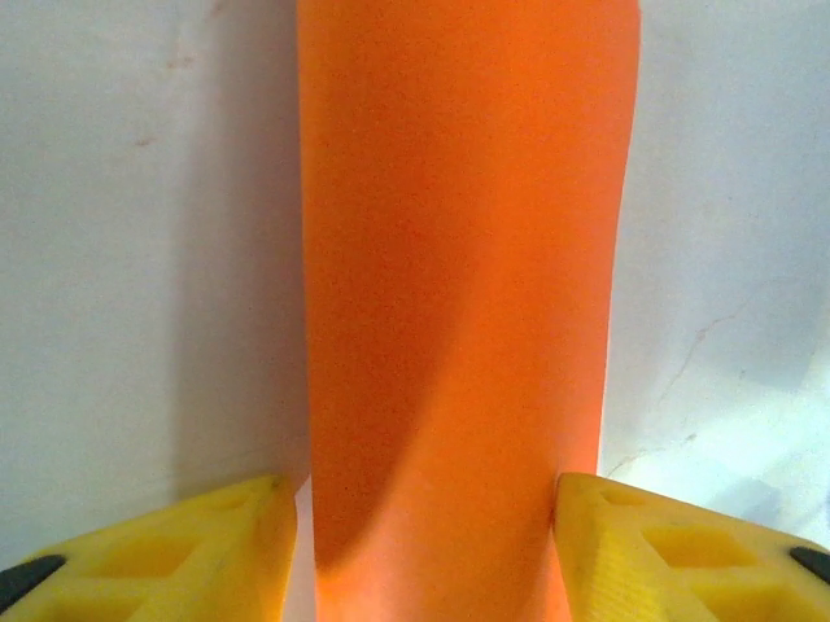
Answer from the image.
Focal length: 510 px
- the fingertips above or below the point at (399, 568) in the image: above
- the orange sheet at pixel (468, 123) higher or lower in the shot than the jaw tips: higher
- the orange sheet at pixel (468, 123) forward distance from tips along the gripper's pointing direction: 1.4 cm
